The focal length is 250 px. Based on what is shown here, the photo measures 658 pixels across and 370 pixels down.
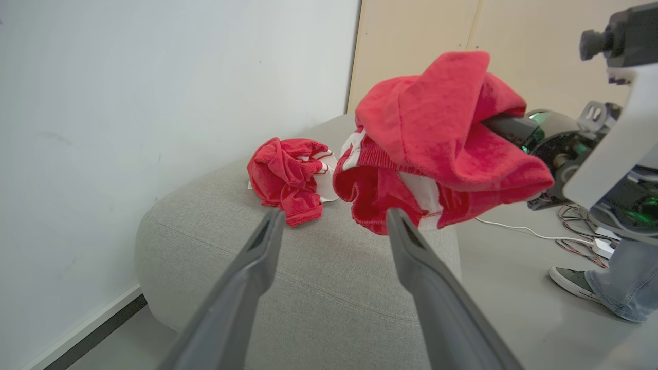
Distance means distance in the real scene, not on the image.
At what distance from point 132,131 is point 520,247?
1.324 m

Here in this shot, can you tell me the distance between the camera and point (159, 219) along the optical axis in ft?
1.337

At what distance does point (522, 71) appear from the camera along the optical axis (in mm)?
1104

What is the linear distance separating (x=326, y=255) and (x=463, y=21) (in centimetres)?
129.2

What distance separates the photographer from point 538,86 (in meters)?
1.103

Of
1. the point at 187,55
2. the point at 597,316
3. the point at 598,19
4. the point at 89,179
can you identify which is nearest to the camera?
the point at 89,179

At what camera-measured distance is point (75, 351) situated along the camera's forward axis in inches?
18.35

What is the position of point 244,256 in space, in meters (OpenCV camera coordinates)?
(-0.028, 0.020, 0.082)

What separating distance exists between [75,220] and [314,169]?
0.442m

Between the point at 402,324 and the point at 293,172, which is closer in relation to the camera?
the point at 402,324

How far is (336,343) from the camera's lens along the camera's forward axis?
31.0cm

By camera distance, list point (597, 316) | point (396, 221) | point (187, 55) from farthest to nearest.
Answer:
point (597, 316), point (187, 55), point (396, 221)

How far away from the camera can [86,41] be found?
368 millimetres

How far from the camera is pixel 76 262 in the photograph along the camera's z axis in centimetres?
44.2

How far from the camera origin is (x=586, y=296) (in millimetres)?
752

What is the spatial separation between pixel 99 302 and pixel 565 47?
5.900ft

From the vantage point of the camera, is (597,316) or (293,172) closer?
(293,172)

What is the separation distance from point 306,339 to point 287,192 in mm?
207

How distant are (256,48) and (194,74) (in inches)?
9.24

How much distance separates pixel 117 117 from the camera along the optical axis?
447mm

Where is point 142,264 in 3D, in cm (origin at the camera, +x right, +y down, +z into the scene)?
(-31.8, 11.6, 41.5)

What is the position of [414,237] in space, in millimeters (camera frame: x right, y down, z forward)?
(30, 15, 88)

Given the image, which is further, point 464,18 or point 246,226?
point 464,18
